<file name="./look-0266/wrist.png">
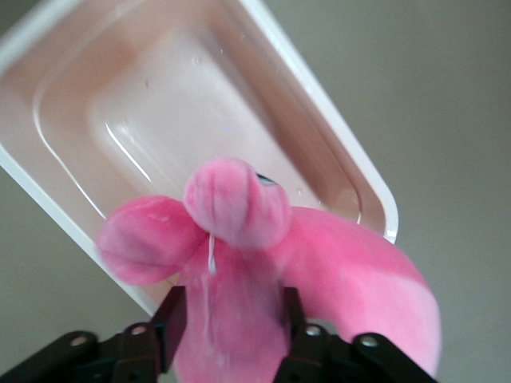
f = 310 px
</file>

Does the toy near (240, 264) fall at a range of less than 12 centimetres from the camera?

no

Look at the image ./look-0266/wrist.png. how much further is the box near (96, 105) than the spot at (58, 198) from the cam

7.8 centimetres

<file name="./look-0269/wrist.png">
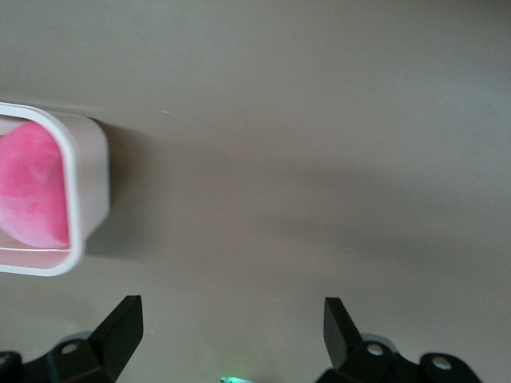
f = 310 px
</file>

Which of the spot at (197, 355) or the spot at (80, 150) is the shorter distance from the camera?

the spot at (80, 150)

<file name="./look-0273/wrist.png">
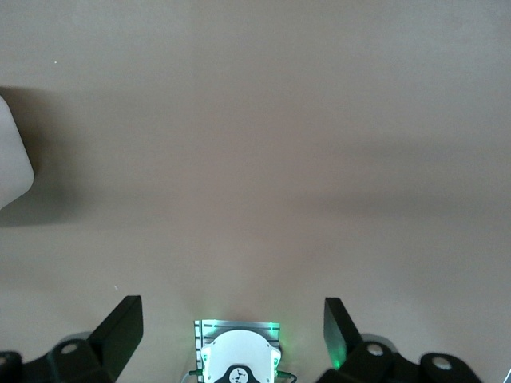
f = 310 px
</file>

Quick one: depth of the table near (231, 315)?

69.1 centimetres

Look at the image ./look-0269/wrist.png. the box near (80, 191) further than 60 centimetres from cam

no

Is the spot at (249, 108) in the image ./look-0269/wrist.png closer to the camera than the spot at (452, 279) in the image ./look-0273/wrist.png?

yes

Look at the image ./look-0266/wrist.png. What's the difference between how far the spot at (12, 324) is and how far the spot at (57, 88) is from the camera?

7.7 centimetres

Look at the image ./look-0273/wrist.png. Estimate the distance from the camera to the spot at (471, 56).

48.2 centimetres

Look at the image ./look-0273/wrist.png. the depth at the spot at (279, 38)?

47.4 centimetres

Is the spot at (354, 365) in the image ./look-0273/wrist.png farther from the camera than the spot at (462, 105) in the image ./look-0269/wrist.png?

no

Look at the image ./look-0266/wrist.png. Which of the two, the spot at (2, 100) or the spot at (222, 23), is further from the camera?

the spot at (222, 23)

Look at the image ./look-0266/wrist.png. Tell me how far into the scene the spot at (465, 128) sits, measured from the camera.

40.5 centimetres

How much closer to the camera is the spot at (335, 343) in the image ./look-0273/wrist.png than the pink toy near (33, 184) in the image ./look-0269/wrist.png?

31.3 centimetres

